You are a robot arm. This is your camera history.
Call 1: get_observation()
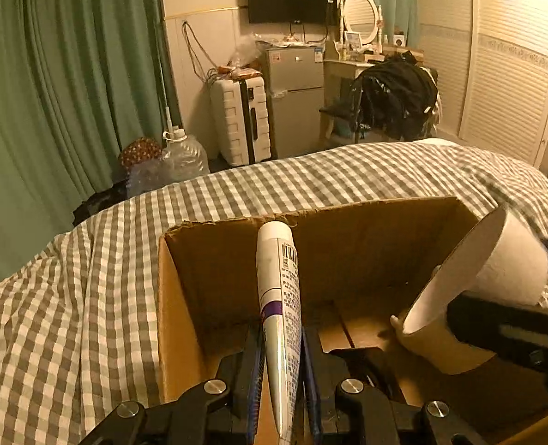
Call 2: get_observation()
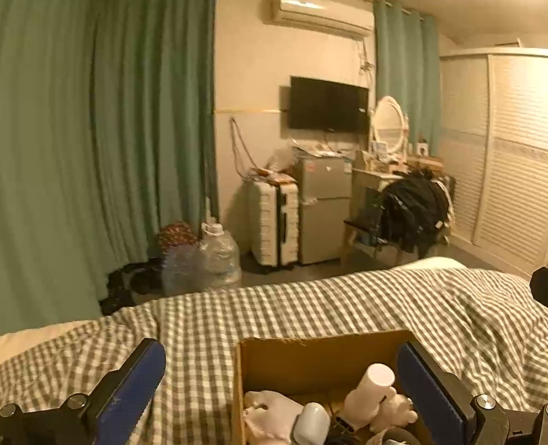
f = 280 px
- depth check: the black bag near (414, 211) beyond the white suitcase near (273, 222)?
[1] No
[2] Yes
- [1]
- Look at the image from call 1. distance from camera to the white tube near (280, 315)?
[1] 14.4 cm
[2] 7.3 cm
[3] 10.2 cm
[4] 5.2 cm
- [3]
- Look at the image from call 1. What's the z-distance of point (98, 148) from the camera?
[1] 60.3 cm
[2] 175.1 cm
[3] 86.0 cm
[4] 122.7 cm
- [2]
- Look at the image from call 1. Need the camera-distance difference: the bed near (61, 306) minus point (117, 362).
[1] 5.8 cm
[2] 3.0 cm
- [2]
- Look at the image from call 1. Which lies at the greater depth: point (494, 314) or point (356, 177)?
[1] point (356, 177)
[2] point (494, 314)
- [1]
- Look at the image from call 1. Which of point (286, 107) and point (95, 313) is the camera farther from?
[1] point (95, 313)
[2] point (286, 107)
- [2]
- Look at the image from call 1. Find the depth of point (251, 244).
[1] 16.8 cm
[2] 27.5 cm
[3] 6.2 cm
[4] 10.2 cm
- [1]
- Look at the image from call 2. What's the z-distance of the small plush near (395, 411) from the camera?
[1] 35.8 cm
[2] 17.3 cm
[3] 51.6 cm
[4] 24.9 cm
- [4]
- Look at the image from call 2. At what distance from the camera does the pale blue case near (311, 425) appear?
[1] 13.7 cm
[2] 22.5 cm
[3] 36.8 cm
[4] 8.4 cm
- [2]
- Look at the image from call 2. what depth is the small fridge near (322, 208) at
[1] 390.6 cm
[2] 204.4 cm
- [2]
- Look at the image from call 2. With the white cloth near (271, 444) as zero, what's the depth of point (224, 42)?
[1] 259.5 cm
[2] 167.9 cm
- [2]
